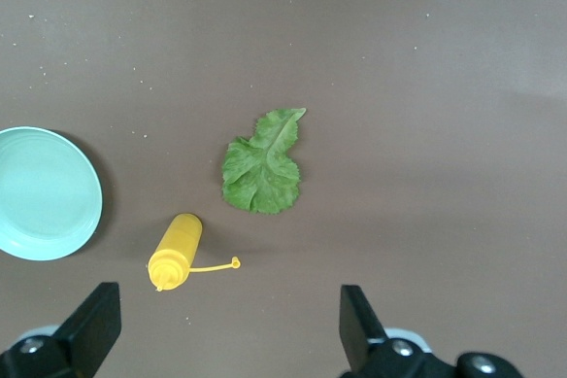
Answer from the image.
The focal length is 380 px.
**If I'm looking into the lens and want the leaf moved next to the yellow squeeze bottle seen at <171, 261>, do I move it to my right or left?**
right

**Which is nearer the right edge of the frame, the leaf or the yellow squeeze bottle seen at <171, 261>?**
the leaf

